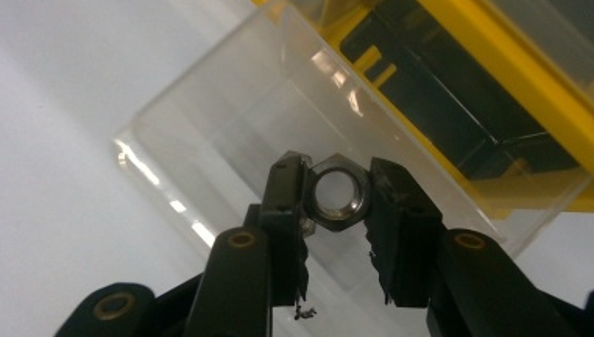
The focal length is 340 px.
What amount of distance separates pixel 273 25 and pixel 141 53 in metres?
0.129

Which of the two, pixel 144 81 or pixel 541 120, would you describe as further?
pixel 144 81

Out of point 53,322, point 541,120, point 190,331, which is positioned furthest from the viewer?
point 53,322

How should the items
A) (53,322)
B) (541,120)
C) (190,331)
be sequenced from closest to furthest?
(190,331) → (541,120) → (53,322)

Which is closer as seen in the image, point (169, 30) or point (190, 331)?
point (190, 331)

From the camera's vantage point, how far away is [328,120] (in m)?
0.215

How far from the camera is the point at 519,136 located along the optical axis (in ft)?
0.567

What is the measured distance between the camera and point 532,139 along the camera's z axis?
0.164m

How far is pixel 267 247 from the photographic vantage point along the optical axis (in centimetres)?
7.0

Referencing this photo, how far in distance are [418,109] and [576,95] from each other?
0.337 ft

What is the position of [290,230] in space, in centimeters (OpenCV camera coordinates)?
(-0.1, 1.4, 7.7)

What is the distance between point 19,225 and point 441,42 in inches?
10.54

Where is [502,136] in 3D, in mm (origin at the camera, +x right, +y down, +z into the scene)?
(114, -18, 184)

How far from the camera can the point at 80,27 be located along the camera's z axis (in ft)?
0.695

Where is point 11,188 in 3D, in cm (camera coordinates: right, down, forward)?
(-16.8, 1.2, 20.0)

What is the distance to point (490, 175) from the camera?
0.592 feet

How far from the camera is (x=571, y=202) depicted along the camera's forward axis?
0.114m

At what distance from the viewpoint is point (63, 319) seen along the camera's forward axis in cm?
19.5

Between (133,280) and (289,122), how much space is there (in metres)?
0.133

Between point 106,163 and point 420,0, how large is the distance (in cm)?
18.9

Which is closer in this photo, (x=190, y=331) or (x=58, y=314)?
(x=190, y=331)

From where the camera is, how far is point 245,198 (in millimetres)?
208

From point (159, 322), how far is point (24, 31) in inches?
9.18
